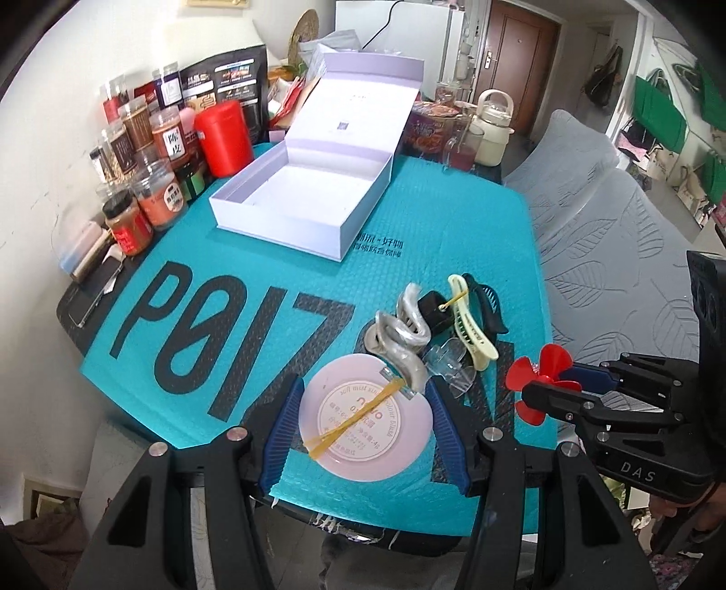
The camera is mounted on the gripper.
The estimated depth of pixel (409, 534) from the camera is 19 centimeters.
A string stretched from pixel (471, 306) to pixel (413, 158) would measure 36 centimeters.
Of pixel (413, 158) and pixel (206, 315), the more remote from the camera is pixel (413, 158).
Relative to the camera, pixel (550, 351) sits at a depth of 14 centimeters.
